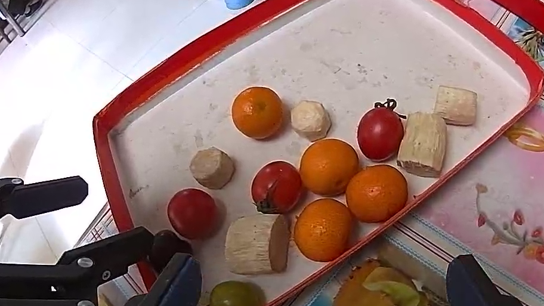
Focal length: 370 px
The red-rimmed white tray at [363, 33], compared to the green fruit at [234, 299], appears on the right side in the image.
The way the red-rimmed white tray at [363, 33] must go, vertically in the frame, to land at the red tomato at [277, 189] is down.
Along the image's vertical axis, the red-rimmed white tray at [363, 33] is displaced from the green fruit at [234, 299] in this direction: up.
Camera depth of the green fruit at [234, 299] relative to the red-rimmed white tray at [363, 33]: closer.
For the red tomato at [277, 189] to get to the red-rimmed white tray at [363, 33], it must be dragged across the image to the right.
